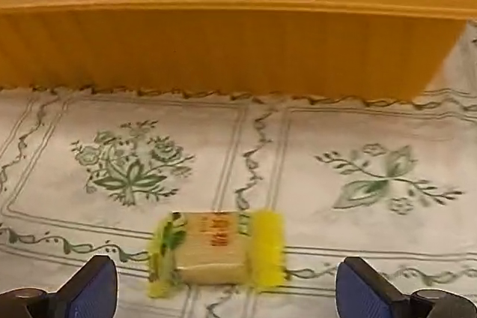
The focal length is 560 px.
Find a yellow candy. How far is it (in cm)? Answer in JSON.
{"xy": [220, 249], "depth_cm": 17.2}
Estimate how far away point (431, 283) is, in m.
0.16
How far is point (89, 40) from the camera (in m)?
0.23
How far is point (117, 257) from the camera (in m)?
0.19
